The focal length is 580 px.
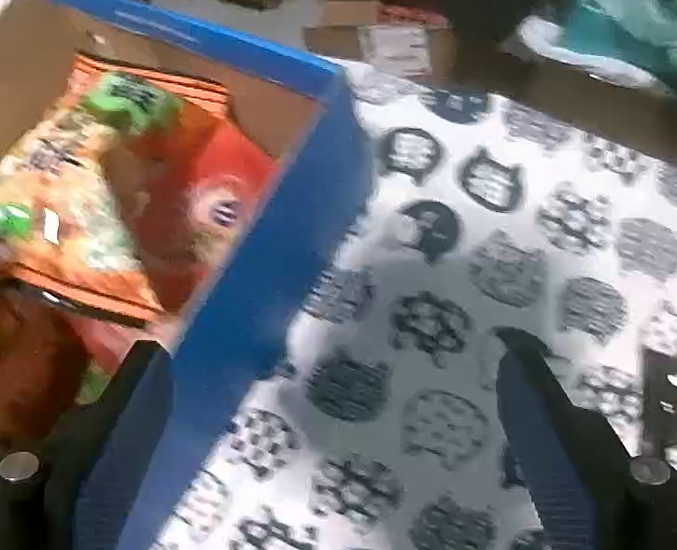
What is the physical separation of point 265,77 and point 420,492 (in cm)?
20.8

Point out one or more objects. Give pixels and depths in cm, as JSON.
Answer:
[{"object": "orange bag", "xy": [78, 203], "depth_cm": 18.3}, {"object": "cat-print cloth", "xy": [452, 539], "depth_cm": 25.9}]

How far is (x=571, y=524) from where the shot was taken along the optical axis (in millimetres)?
78

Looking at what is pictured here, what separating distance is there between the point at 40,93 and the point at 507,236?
0.300 meters

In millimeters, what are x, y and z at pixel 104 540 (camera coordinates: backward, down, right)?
(-79, 43, -36)

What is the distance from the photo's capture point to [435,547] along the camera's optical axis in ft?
0.844

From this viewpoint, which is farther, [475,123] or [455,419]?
[475,123]

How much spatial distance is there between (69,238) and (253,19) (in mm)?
748

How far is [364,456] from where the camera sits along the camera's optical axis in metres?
0.268

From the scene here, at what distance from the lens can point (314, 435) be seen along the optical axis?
0.271 meters

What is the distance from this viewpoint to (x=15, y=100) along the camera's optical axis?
0.311m

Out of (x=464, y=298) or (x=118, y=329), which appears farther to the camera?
(x=464, y=298)

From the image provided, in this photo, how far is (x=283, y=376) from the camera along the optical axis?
285mm

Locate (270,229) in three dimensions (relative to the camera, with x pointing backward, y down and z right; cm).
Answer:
(-21.3, -1.7, -2.5)

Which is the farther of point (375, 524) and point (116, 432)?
point (375, 524)

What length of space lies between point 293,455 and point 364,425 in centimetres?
3.7

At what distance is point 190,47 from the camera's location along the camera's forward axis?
25.5 cm

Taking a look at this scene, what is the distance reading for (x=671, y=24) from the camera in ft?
1.006
